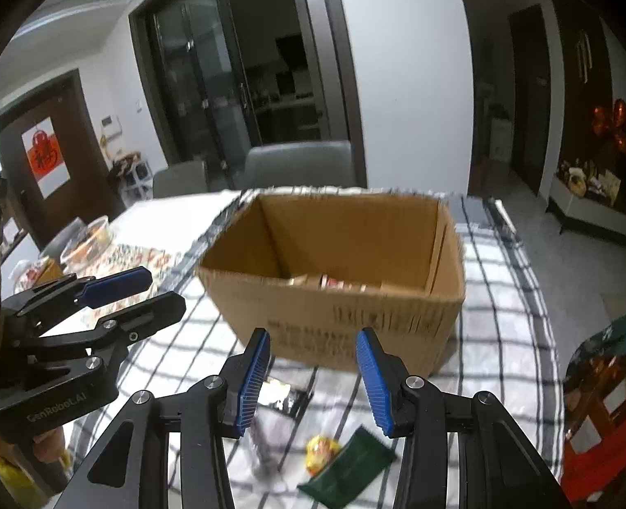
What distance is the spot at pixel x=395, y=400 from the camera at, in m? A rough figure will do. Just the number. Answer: 0.07
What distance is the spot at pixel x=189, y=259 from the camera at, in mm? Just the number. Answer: 513
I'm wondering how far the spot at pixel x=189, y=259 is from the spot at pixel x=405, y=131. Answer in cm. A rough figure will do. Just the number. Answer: 117
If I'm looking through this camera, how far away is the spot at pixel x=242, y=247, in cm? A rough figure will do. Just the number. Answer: 30
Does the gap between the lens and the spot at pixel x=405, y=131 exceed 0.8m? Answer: Yep.
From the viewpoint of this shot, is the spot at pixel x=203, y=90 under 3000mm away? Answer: Yep.
